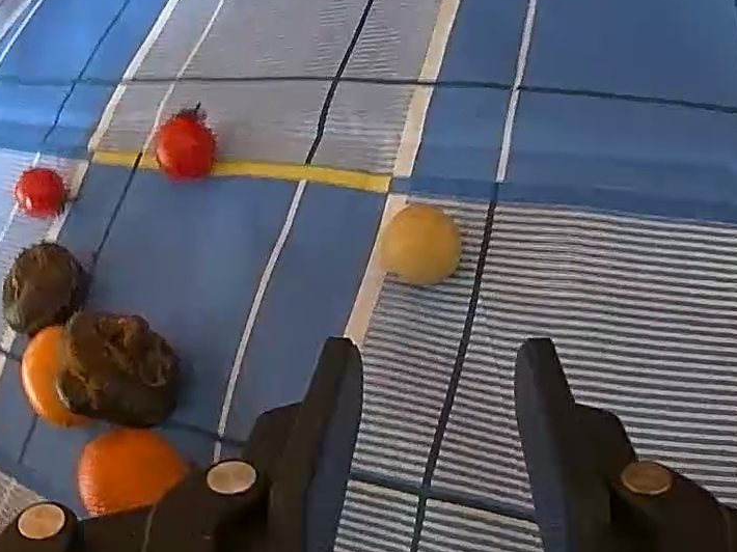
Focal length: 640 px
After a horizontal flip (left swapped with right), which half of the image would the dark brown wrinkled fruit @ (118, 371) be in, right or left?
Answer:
right
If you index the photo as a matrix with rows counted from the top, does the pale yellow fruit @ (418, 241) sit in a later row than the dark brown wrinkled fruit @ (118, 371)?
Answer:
no
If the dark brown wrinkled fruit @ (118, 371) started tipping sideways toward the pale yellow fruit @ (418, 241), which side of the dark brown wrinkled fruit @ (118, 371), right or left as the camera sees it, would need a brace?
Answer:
right
